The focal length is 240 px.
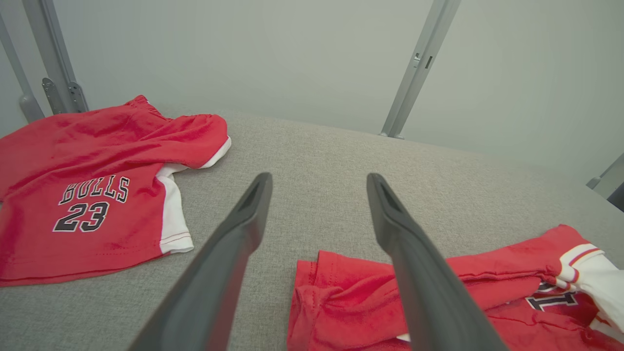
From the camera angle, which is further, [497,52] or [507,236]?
[497,52]

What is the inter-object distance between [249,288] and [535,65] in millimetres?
984

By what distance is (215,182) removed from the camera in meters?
0.278

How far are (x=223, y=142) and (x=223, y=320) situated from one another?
26.9cm

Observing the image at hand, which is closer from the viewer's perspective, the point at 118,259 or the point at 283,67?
the point at 118,259

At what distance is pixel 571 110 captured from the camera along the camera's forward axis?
78.0 cm

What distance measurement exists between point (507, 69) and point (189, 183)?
0.918 metres

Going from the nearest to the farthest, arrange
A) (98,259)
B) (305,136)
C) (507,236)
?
1. (98,259)
2. (507,236)
3. (305,136)

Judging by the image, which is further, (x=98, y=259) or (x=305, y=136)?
(x=305, y=136)

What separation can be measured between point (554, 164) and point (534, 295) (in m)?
1.022

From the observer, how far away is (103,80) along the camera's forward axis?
689 millimetres

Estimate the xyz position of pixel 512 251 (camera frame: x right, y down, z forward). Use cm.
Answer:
(23.0, 9.6, 26.0)

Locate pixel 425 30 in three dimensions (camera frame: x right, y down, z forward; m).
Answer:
(0.317, -0.376, 0.642)

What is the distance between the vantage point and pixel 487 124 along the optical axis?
31.87 inches

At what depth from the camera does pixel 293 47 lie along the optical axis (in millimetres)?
657

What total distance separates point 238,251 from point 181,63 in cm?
76.4

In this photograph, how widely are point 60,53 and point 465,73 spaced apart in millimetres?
1179

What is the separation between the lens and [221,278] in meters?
0.064

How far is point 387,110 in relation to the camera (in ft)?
2.534

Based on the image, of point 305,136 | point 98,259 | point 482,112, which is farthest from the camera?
point 482,112

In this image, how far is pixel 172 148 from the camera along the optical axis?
0.892 feet

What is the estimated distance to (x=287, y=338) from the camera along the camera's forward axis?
16.2 centimetres

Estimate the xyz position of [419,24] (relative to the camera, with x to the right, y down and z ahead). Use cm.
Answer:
(29.6, -38.7, 63.1)
